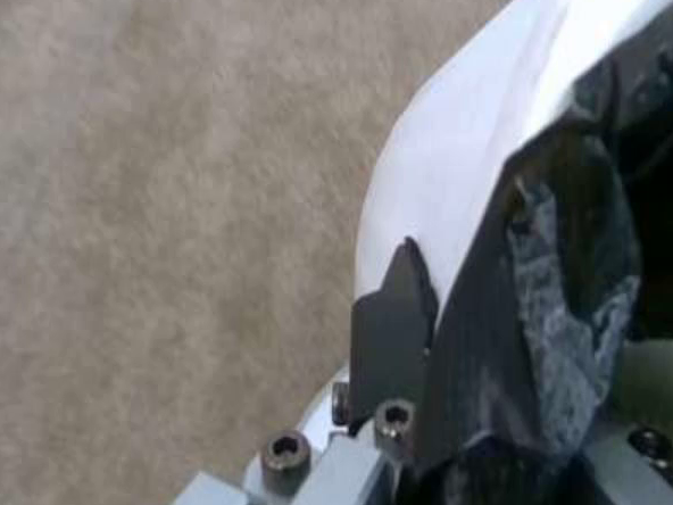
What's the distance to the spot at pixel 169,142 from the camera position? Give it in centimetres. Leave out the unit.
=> 52.8
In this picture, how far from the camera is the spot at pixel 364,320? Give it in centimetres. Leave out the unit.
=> 17.7
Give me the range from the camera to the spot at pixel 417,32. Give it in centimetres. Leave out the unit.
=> 67.2
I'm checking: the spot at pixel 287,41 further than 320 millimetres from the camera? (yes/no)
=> Yes.
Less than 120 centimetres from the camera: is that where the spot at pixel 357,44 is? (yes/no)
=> Yes.
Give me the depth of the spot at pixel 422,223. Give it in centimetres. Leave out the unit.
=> 19.7
